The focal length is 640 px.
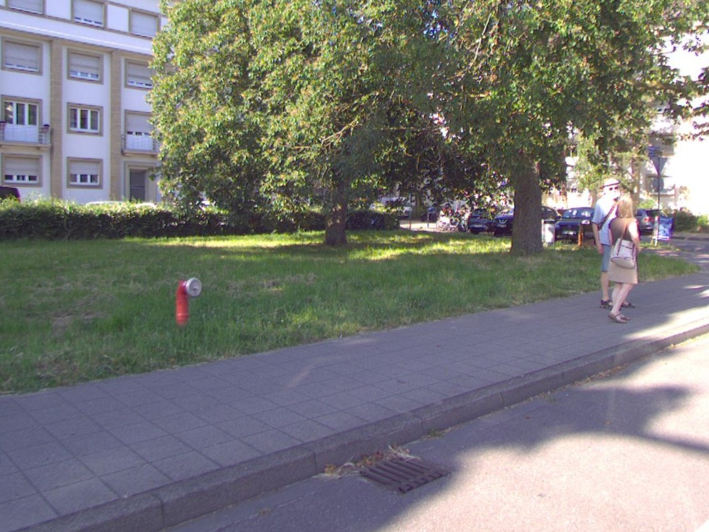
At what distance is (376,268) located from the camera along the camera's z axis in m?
12.6

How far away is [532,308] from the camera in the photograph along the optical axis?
875 cm

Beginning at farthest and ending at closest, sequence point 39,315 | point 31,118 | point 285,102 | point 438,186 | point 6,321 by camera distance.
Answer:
point 31,118 → point 438,186 → point 285,102 → point 39,315 → point 6,321

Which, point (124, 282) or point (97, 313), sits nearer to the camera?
point (97, 313)

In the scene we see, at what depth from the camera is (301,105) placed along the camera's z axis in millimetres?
15758

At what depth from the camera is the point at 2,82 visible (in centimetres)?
3345

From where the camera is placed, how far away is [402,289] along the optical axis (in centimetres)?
921

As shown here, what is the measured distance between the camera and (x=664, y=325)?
800 cm

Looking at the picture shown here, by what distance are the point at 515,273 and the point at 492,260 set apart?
2.69 metres

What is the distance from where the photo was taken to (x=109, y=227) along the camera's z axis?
70.8ft

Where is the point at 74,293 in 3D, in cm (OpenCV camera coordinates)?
(-401, 38, 895)

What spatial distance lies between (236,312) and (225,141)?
9.75 meters

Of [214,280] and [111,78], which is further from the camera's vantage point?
[111,78]

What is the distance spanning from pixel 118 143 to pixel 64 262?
28352 mm

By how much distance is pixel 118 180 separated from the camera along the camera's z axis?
126 ft

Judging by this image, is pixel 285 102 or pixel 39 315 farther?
pixel 285 102

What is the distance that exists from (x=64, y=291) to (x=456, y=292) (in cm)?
561

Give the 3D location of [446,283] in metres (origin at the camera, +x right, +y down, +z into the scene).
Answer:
(1.33, 0.24, 9.49)

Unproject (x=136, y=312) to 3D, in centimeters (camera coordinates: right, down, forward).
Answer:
(-261, 54, 756)

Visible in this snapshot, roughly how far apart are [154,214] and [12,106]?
17.7m

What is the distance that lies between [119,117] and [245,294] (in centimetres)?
3310

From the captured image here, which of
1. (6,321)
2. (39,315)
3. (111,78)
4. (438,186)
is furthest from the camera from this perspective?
(111,78)

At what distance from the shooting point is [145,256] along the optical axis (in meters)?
14.3
